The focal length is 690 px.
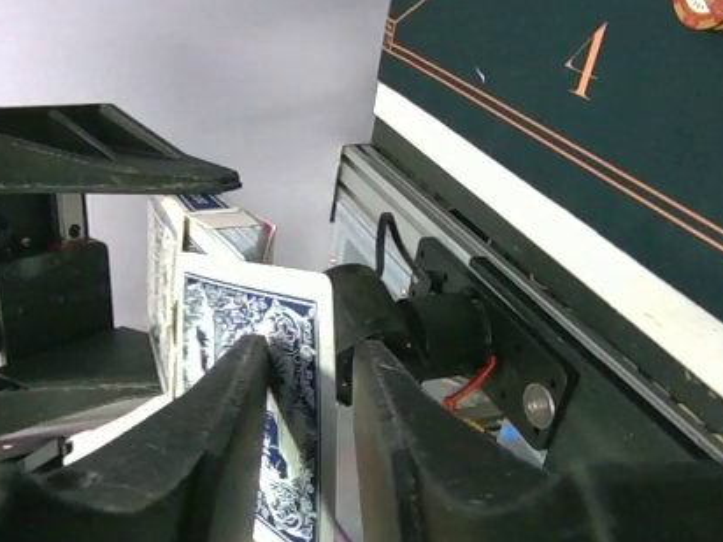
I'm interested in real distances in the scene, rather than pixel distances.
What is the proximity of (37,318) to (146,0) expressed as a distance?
412mm

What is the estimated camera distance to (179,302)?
0.191 meters

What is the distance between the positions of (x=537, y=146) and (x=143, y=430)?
0.416 metres

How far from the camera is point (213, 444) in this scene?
0.085 m

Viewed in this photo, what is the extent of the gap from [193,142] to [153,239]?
44.9cm

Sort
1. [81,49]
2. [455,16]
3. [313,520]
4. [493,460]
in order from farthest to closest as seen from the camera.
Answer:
[81,49] → [455,16] → [313,520] → [493,460]

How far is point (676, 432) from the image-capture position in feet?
1.268

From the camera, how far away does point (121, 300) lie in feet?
2.342

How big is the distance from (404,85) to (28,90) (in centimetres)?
32.9

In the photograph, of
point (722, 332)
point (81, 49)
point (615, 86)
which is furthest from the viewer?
point (81, 49)

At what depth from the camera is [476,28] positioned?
0.517 m

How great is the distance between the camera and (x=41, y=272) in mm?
258

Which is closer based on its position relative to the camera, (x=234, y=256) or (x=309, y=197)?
(x=234, y=256)

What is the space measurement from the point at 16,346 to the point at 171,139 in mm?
435

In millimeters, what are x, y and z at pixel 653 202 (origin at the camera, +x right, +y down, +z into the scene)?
(158, -37, 382)

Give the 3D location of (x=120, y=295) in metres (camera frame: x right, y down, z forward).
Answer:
(-0.253, 0.026, 0.711)

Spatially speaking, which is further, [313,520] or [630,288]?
[630,288]

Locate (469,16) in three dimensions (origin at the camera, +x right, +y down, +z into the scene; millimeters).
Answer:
(81, -192, 523)

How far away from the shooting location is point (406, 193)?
63.3 centimetres

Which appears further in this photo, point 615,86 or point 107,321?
point 615,86

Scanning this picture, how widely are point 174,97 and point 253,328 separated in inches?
21.01

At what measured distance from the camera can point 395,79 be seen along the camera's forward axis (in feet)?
2.088

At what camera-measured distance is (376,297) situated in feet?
1.532
